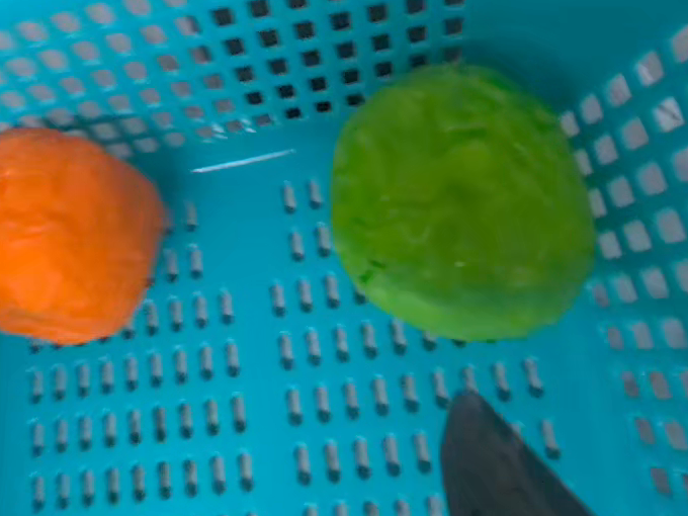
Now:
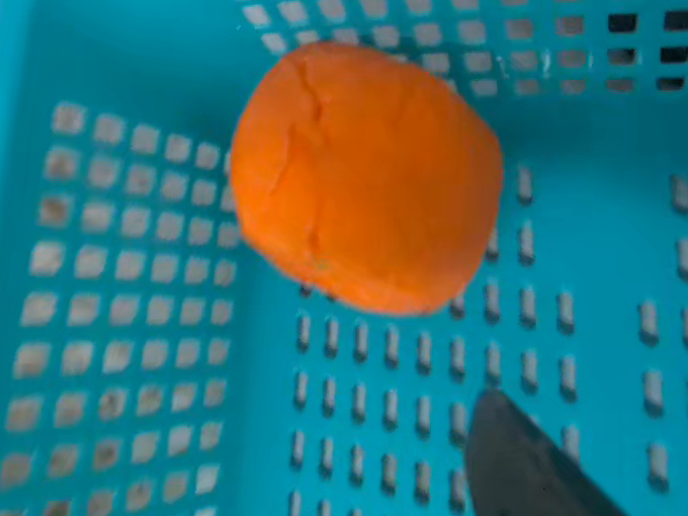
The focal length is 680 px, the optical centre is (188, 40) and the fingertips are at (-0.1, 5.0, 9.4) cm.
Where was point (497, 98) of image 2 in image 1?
[157, 152]
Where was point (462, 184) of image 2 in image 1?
[121, 225]
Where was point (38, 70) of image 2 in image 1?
out of view
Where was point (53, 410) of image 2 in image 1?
out of view
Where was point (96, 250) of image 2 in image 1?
out of view
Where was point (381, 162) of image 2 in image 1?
[52, 209]
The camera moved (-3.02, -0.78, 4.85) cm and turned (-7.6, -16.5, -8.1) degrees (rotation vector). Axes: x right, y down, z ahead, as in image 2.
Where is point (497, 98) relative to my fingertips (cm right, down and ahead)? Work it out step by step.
Same point in image 1: (157, 152)
Lens distortion: small
Corrected for the turn = (157, 152) rotated by (7.6, 16.5, 8.1) degrees = (345, 71)
Disparity in x = 345 - 497 = -152 px
Pixels from centre = 345 - 188 = 157 px
Depth = (focal length · move right - pixels from centre · move ahead) / disparity = (680 · (-3.02) - 157 · 4.85) / (-152) = (-2053.6 - 761.45) / (-152) = -2815.05 / (-152) = 18.5 cm
Right of the camera = (x - centre x) · depth / focal length = (497 - 188) · 18.5 / 680 = 8.4 cm
Down from the camera = (y - centre y) · depth / focal length = (98 - 40) · 18.5 / 680 = 1.6 cm
From the fingertips = (right, down, depth) - fingertips = (8.4, 1.6, 18.5) - (-0.1, 5.0, 9.4) = (8.5, -3.4, 9.1) cm
Between the fingers? no
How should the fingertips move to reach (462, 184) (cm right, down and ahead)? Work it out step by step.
Same point in image 1: (121, 225)
Lens distortion: small
Corrected for the turn = (121, 225) rotated by (7.6, 16.5, 8.1) degrees = (299, 135)
Disparity in x = 299 - 462 = -163 px
Pixels from centre = 299 - 188 = 111 px
Depth = (focal length · move right - pixels from centre · move ahead) / disparity = (680 · (-3.02) - 111 · 4.85) / (-163) = (-2053.6 - 538.35) / (-163) = -2591.95 / (-163) = 15.9 cm
Right of the camera ≈ 6.4 cm
Down from the camera ≈ 3.1 cm
From the fingertips = (right, down, depth) - fingertips = (6.4, 3.1, 15.9) - (-0.1, 5.0, 9.4) = (6.5, -1.9, 6.5) cm
Between the fingers? no
